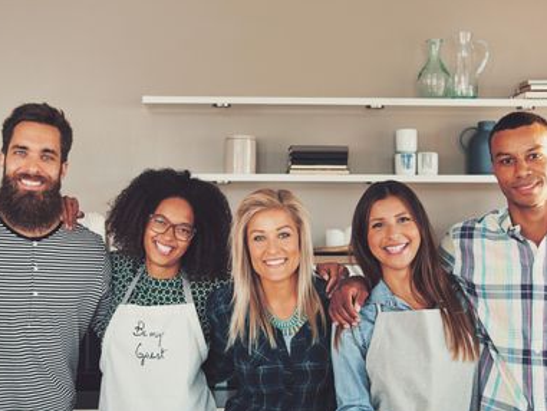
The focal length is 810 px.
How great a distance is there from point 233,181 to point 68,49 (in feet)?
4.05

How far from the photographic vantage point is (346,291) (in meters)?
2.22

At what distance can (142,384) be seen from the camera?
231 centimetres

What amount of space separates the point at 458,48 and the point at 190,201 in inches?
109

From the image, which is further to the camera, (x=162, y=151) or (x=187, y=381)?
(x=162, y=151)

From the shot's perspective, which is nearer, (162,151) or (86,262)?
(86,262)

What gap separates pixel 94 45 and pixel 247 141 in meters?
1.09

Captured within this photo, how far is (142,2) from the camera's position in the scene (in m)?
4.76

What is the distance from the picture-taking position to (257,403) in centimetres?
219

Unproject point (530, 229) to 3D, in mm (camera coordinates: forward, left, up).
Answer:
(2368, -749, -70)

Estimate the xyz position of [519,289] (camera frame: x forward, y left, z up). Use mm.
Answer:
(2293, -696, -238)

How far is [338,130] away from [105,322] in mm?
2560

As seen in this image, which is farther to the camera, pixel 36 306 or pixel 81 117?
pixel 81 117

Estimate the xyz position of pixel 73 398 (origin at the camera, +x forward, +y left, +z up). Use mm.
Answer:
(2430, 606, -586)

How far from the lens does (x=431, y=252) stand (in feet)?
7.53

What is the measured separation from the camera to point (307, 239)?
230cm

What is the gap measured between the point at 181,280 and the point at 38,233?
0.46 m

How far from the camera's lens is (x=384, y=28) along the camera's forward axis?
479cm

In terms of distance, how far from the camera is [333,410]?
223 cm

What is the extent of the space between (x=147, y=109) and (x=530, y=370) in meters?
3.05

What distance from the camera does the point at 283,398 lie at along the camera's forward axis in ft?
7.15
